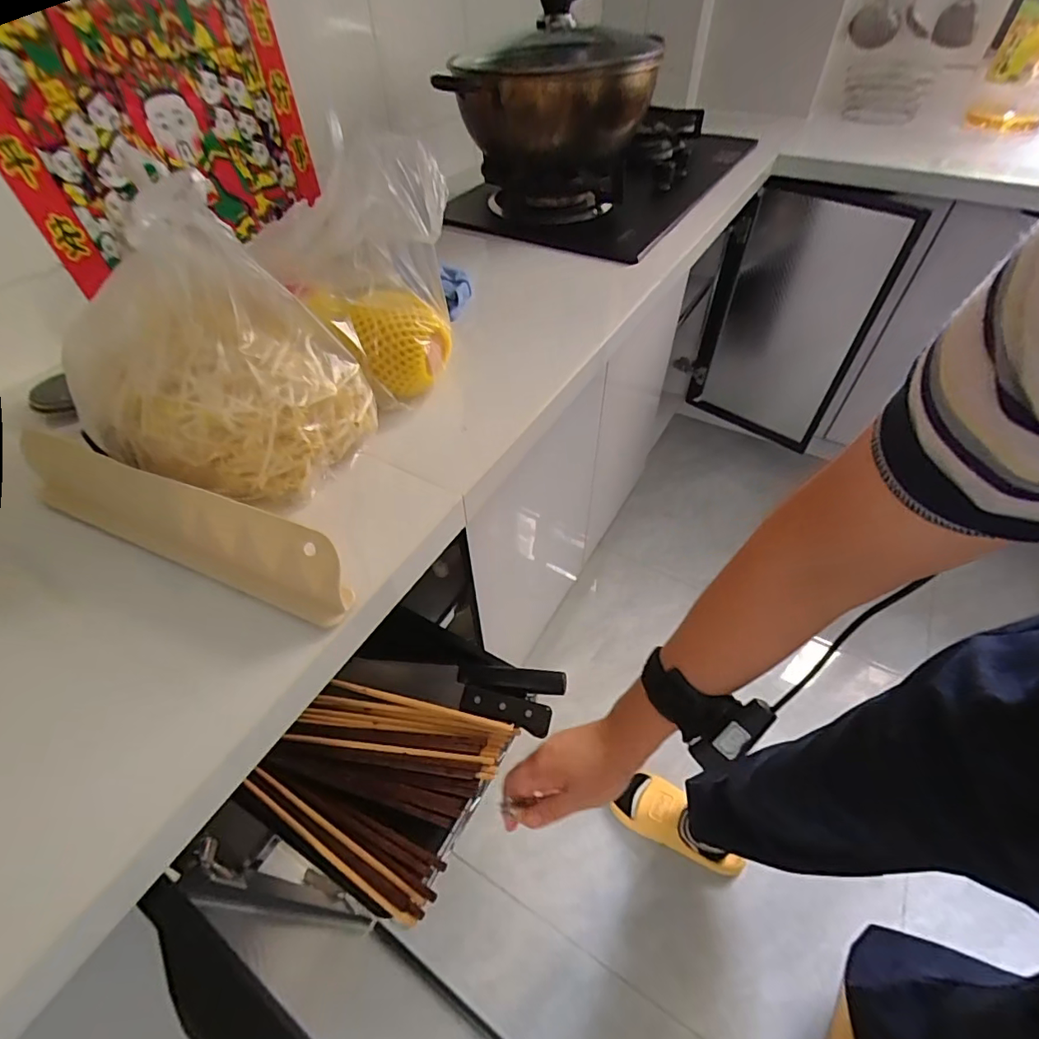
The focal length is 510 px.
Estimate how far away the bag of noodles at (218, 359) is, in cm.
40.6
